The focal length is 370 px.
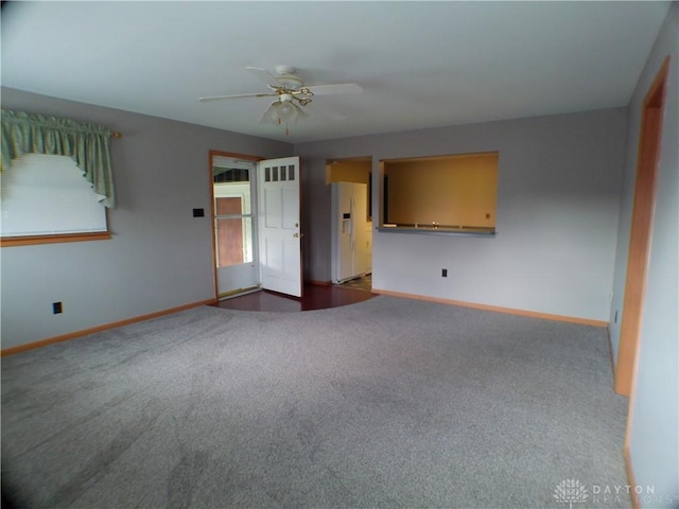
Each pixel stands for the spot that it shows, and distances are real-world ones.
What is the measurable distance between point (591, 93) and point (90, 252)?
16.7ft

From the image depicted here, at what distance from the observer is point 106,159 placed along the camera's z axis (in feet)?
12.4

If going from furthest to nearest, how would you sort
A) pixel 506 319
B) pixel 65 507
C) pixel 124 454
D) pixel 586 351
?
pixel 506 319 > pixel 586 351 > pixel 124 454 > pixel 65 507

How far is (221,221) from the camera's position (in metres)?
5.33

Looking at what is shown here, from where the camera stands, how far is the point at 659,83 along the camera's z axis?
2.05 metres

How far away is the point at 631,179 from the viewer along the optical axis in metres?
2.99

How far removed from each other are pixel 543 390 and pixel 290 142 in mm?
5005

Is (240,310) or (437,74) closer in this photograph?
(437,74)

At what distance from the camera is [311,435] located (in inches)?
86.4

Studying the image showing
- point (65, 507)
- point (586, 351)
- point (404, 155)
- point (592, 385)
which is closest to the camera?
point (65, 507)

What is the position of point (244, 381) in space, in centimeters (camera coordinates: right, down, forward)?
(-73, 97, 283)

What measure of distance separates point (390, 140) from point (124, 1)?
12.7 ft

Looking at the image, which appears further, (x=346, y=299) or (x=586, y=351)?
(x=346, y=299)

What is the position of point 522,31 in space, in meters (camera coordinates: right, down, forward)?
(1.07, -1.31, 2.16)

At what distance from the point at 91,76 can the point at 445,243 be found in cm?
417

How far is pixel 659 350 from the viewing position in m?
1.54

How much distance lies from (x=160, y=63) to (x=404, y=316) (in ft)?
11.4

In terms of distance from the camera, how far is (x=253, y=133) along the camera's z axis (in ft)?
17.2

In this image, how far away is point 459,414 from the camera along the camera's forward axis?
2404 mm

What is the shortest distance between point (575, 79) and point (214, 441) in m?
3.71

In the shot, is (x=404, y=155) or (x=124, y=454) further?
(x=404, y=155)

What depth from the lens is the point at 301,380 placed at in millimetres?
2846

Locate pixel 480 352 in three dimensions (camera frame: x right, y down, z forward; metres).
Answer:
(1.29, 0.90, 3.39)
